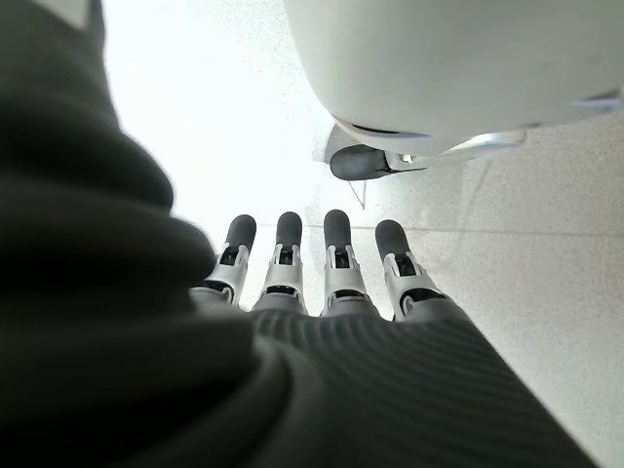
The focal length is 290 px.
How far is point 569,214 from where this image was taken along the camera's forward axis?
0.36 meters

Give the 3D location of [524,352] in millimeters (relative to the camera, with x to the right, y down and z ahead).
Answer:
(344, 168, 414)

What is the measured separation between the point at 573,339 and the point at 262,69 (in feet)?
1.88

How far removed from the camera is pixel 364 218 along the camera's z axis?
1.422ft

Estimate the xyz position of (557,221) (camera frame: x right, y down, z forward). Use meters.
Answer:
(0.346, -0.019, 0.364)

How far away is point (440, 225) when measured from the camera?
0.41 meters

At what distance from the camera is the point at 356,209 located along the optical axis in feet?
1.42

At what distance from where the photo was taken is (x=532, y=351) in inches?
16.12

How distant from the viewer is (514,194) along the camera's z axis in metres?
0.37

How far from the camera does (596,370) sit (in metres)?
0.39

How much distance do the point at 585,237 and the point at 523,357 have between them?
0.617ft

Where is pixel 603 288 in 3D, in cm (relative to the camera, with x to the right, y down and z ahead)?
(41.0, 6.7, 36.2)

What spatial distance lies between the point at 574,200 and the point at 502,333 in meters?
0.20

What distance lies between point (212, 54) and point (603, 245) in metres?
0.58

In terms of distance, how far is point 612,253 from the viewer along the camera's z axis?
0.35 m

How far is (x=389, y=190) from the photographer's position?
41.5cm

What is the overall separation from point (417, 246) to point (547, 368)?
0.26m

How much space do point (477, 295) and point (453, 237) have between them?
0.09 m
